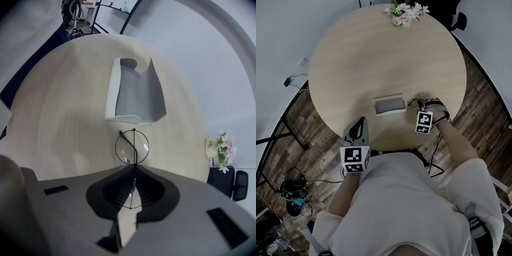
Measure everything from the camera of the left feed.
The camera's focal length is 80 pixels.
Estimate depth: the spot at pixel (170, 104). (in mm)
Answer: roughly 214 mm
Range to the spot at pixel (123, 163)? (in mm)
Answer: roughly 124 mm
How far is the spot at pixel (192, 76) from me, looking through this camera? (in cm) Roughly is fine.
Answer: roughly 54 cm
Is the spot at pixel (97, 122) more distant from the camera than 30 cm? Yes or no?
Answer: no
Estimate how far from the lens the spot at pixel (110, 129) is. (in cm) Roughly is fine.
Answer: roughly 13 cm
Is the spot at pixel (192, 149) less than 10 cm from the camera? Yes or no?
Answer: no
